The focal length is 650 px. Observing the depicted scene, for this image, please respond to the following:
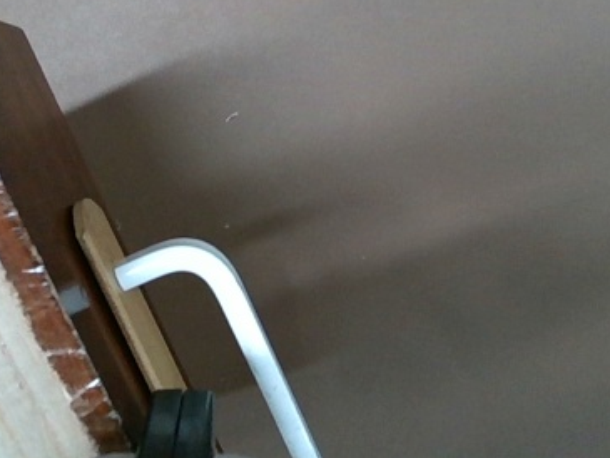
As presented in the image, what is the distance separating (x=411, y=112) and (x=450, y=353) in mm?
127

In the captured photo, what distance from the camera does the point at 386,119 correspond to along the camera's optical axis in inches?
12.83

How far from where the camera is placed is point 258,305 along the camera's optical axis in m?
0.340

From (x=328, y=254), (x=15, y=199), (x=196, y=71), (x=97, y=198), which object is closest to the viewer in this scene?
(x=15, y=199)

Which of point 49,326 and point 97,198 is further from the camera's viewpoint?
point 97,198

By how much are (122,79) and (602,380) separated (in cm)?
29.1

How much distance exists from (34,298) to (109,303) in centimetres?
2.5

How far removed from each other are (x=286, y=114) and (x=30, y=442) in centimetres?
18.7

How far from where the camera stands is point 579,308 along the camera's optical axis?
353mm

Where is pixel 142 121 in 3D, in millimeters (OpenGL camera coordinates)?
(-81, 54, -316)

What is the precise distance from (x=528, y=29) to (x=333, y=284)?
15.8 centimetres

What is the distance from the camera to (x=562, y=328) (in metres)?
0.355

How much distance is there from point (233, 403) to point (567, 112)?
22.5 centimetres

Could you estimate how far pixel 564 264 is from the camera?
0.348m

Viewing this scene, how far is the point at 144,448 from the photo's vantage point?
0.431 ft

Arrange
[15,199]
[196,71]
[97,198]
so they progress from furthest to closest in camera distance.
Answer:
[196,71] > [97,198] > [15,199]

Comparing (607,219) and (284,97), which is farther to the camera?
(607,219)

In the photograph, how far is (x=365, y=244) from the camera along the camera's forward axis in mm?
338

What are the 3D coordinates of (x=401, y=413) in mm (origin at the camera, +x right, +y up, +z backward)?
(50, -97, -358)

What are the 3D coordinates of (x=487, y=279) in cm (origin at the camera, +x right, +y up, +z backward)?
(9.1, -2.5, -34.6)

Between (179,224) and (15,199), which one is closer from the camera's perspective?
(15,199)

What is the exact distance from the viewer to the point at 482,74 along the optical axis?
325 mm

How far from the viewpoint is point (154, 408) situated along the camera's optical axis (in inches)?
5.87
